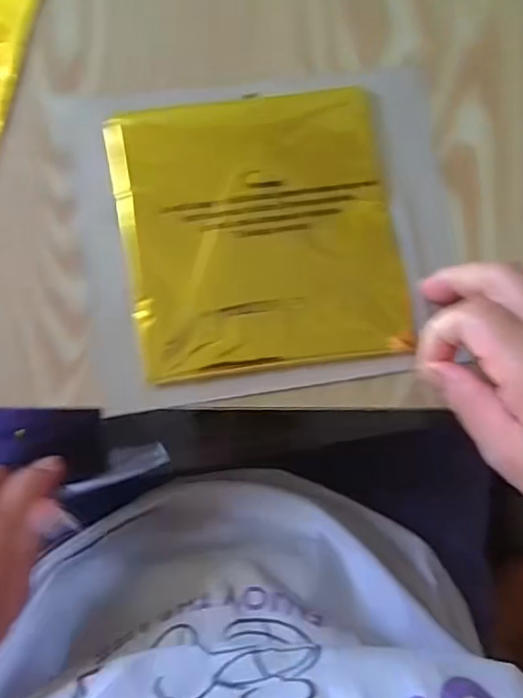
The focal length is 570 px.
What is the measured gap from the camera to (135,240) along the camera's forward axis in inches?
11.25

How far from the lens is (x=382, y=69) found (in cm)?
31.1

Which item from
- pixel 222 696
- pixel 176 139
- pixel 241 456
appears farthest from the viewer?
pixel 241 456

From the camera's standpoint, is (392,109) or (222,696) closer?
(222,696)

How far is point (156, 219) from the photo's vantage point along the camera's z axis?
28.7 centimetres

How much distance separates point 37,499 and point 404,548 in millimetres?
270

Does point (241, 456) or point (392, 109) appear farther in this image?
point (241, 456)

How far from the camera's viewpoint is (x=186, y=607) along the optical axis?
315mm

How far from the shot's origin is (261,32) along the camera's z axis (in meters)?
0.311

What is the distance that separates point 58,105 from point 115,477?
19.3 centimetres

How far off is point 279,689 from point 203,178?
231 mm

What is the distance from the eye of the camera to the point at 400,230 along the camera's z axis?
301mm

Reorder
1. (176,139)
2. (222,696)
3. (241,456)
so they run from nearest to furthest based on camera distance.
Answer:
(222,696), (176,139), (241,456)

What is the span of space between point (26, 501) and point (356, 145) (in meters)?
0.243

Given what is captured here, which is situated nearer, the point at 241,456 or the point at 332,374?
the point at 332,374

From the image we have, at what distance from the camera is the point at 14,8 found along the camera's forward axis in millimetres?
297

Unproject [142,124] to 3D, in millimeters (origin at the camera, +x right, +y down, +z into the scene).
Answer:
(-61, -115, 289)

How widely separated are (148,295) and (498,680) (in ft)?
0.768

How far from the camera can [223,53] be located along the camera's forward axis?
309 millimetres

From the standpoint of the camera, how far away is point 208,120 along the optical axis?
29.2cm

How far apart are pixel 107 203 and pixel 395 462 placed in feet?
1.105

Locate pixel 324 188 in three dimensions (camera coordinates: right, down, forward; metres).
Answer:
(0.033, -0.084, 0.297)

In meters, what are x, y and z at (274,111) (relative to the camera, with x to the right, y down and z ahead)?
(0.007, -0.125, 0.298)
